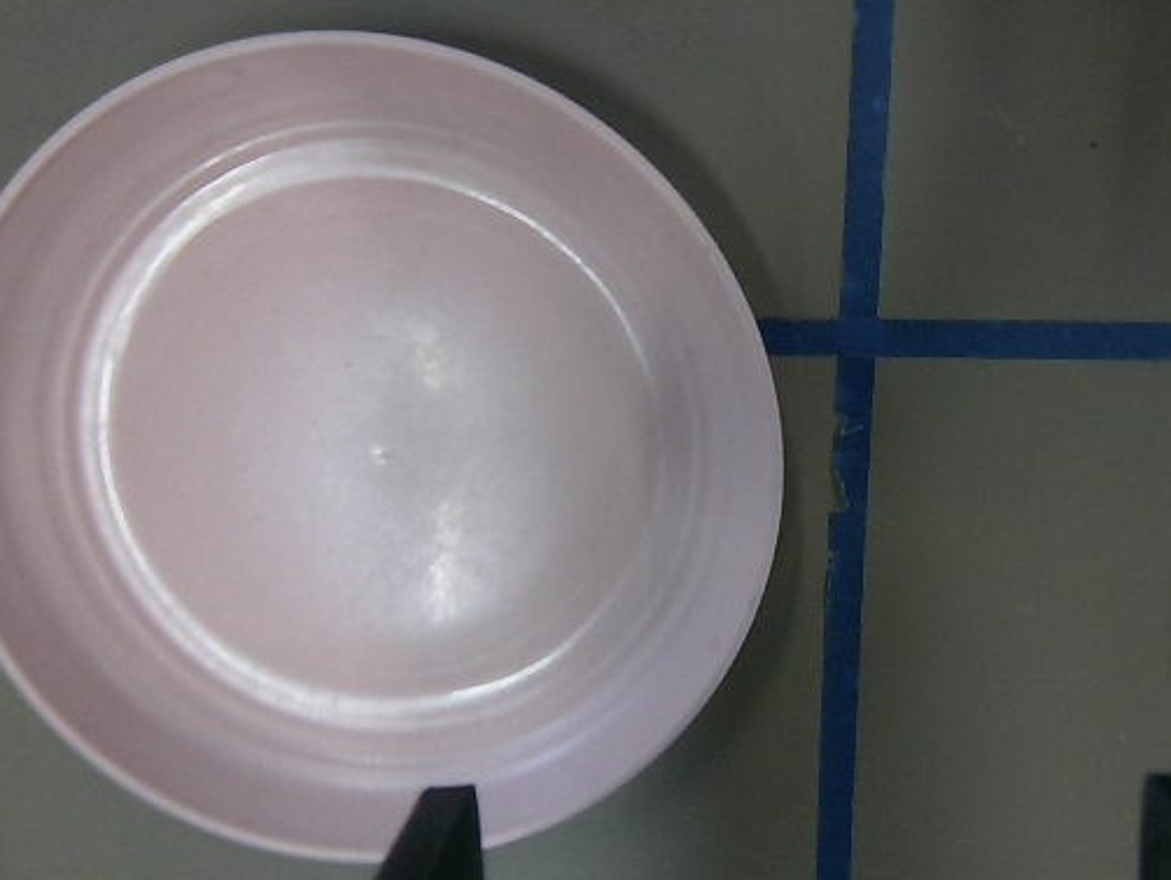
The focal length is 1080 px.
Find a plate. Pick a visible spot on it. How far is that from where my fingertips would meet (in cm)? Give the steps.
Where the fingertips would meet: at (803, 805), depth ≈ 16.0 cm
Plate: at (374, 449), depth ≈ 27.4 cm
Forward = object depth - fingertip depth = 27.4 - 16.0 = 11.4 cm
Right of the fingertips ≈ -10.0 cm
Down from the fingertips ≈ -4.9 cm
Distance = √(forward² + right² + down²) = √(11.4² + (-10.0)² + (-4.9)²) = 15.9 cm
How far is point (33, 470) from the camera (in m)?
0.267
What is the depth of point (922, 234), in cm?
26.8
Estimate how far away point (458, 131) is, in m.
0.252
